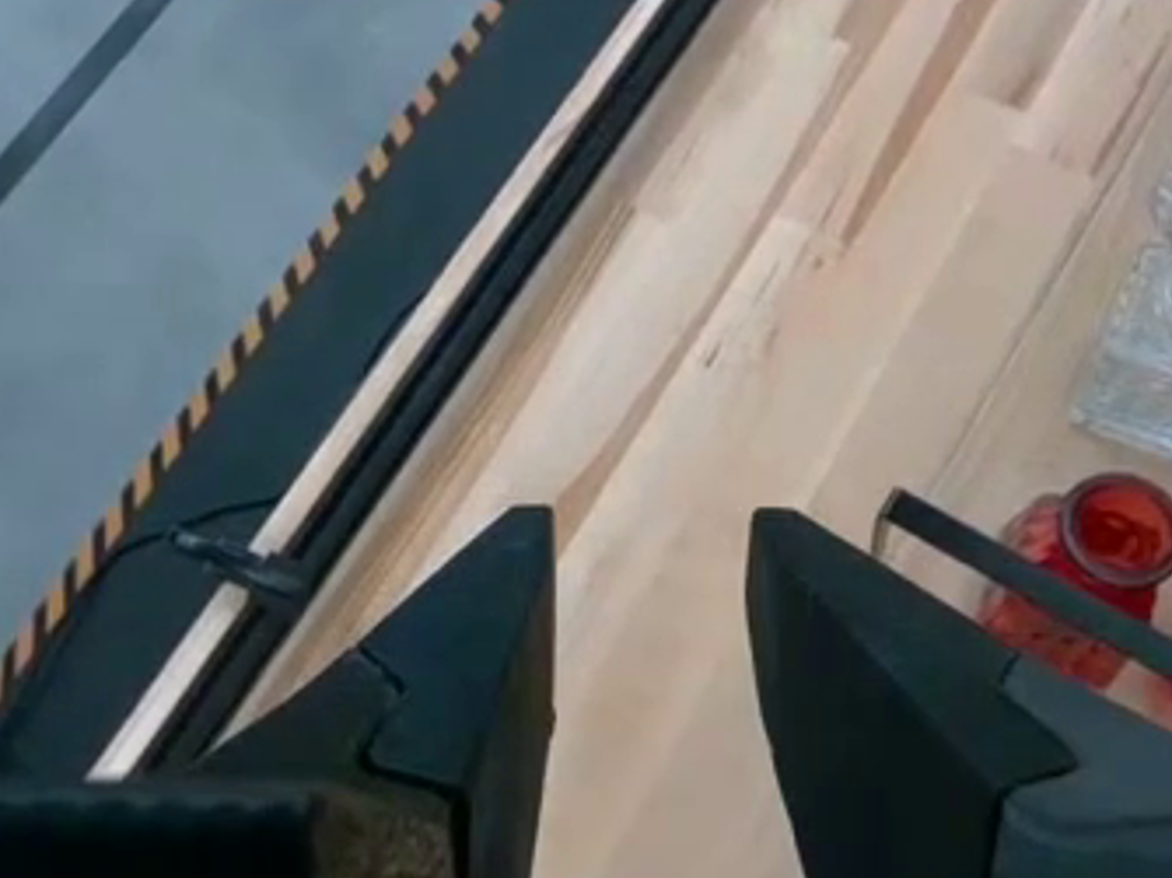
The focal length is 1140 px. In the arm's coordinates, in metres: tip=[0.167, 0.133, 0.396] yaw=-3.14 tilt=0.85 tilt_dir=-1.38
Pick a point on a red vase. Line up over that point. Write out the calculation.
Red vase: pixel (1096, 533)
Going straight down, the gripper lands at: (802, 862)
Error right in the picture ≈ 0.102 m
Error up in the picture ≈ 0.082 m
Picture right, in the arm's axes = (cos(yaw), sin(yaw)) = (cos(-3.14), sin(-3.14)) = (-1.000, -0.002)
Picture up, in the arm's axes = (-sin(yaw), cos(yaw)) = (0.002, -1.000)
Move = error right * picture right + error up * picture up = 0.102 * (-1.000, -0.002) + 0.082 * (0.002, -1.000) = (-0.102, -0.082) m
Target = tip + move = (0.167, 0.133) + (-0.102, -0.082) = (0.065, 0.051) m
Length of the move = sqrt((-0.102)^2 + (-0.082)^2) = 0.131 m
Lined up before the move (within 0.02 m)? 0.131 >= 0.02, so no
